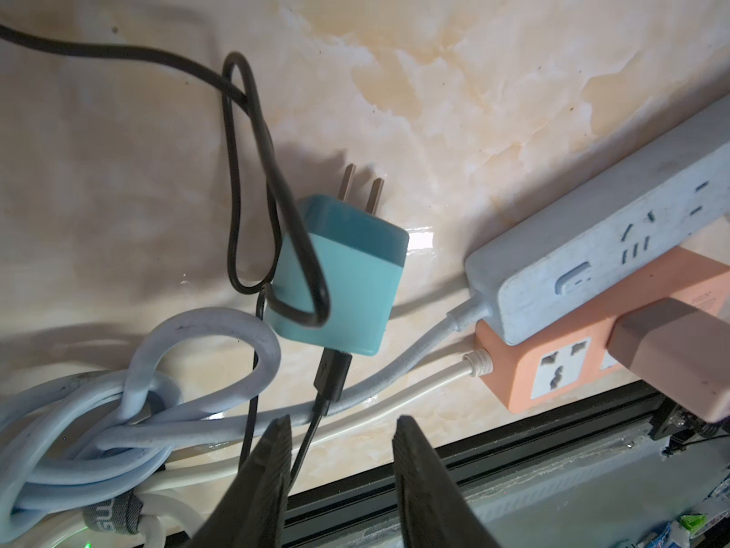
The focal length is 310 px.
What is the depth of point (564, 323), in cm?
15.9
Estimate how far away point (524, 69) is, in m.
0.119
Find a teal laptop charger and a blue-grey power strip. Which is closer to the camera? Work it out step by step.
Teal laptop charger: pixel (338, 280), depth ≈ 9.7 cm
Blue-grey power strip: pixel (632, 218), depth ≈ 13.4 cm
Comparison: 9.7 < 13.4
Closer to the camera: teal laptop charger
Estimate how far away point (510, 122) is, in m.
0.128
